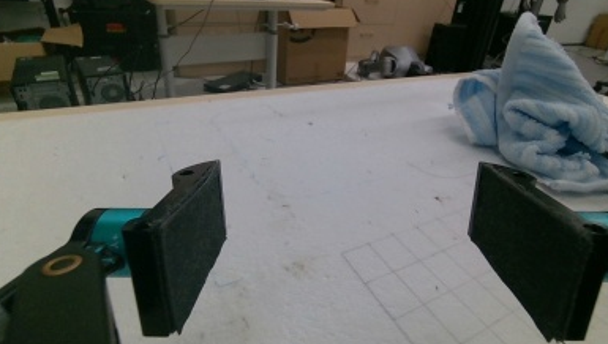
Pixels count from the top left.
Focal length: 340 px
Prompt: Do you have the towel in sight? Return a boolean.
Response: true

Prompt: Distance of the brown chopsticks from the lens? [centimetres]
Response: not in frame

